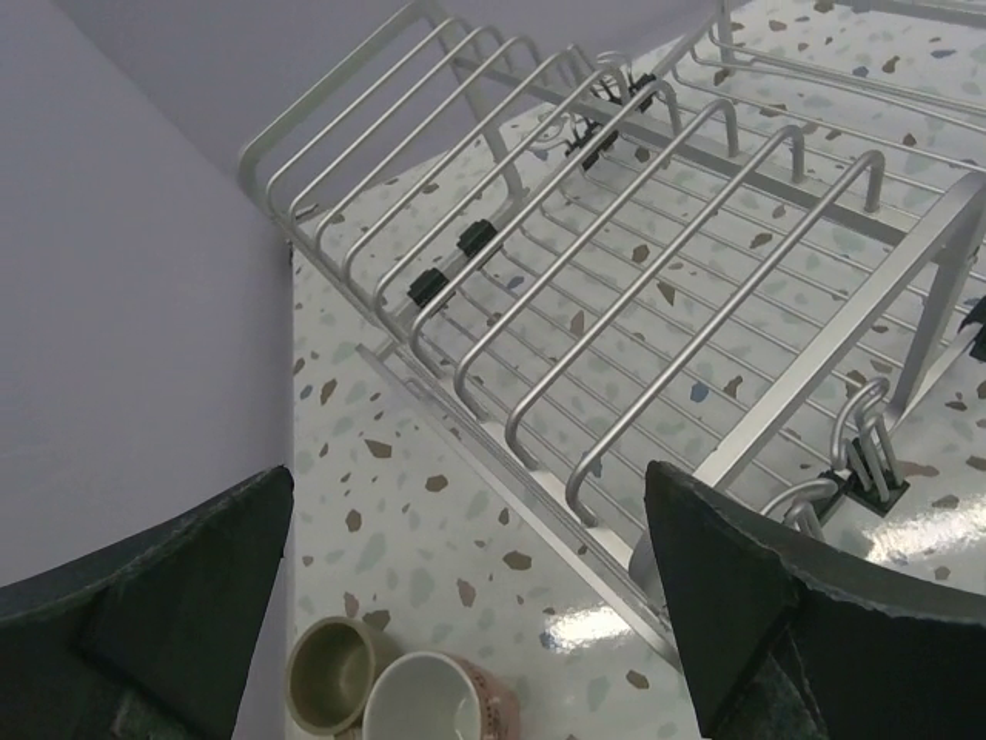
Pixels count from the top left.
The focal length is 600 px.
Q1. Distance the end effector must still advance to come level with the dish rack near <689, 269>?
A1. about 29.3 centimetres

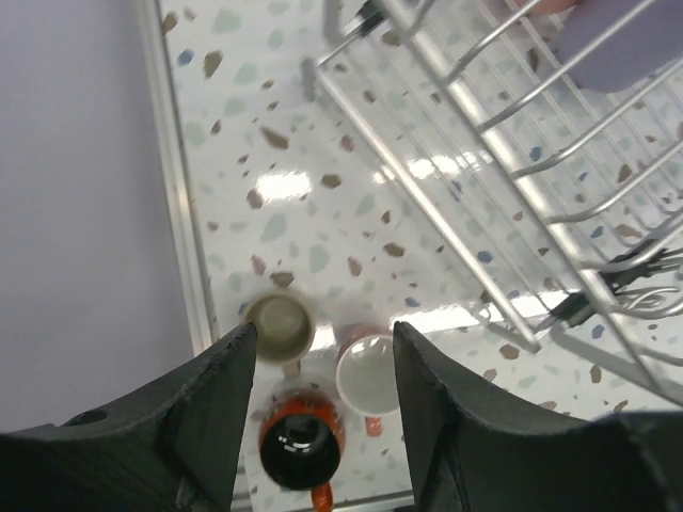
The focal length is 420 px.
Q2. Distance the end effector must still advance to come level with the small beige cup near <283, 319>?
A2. about 14.7 centimetres

